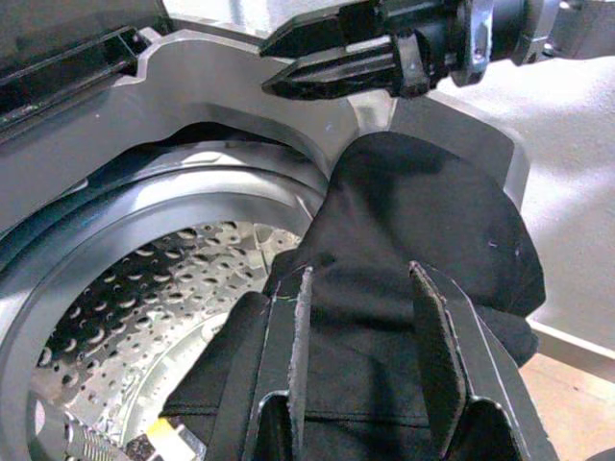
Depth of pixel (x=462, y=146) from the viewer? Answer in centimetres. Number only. 31.1
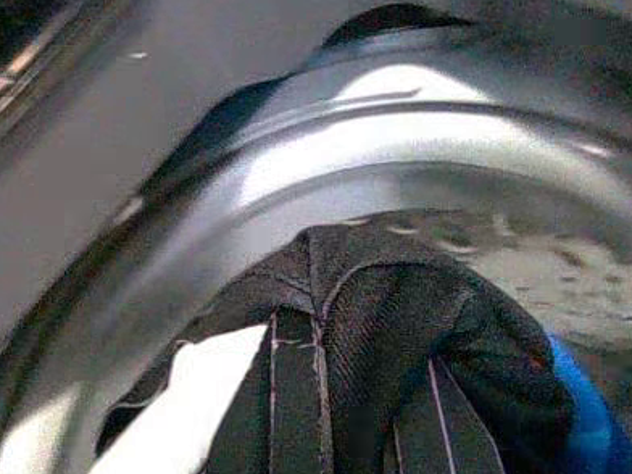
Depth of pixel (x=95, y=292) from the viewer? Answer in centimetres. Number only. 34.7
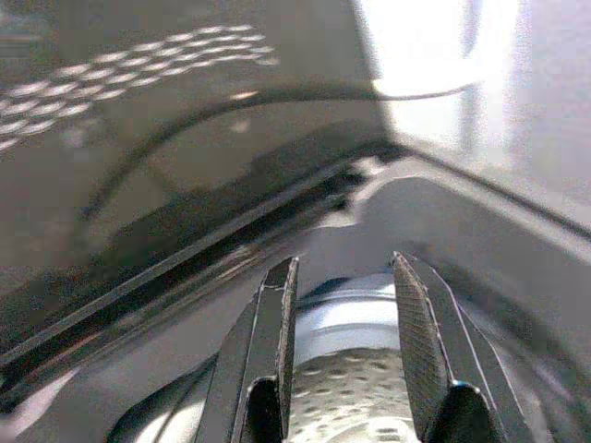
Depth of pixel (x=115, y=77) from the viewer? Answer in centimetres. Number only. 23.8
